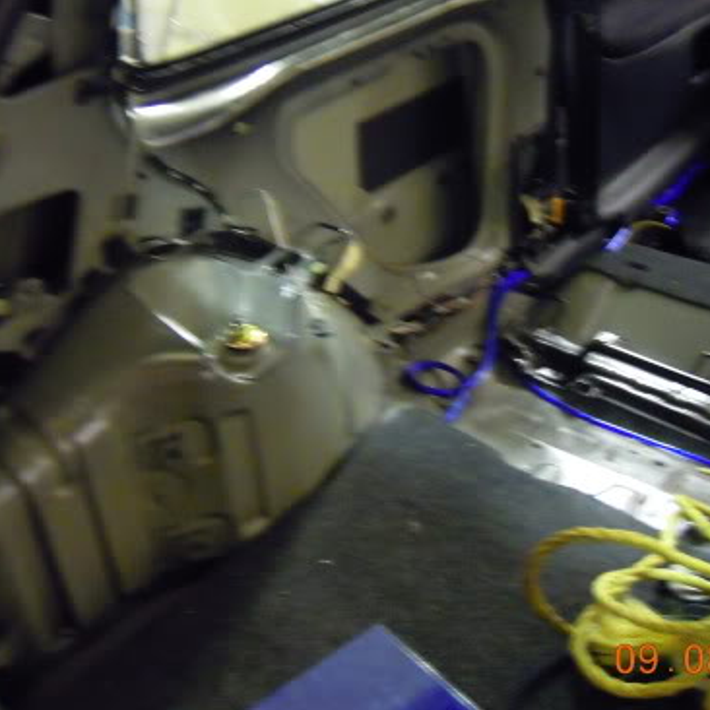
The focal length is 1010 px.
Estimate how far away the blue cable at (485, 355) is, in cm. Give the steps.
Endpoints: (527, 270), (427, 396)
Actual span ≈ 23.7 cm
Span in the image = √((527 − 427)² + (396 − 270)²) = 161 px
Depth = focal length × actual span / span in the image = 1010 × 23.7 / 161 = 148.7 cm
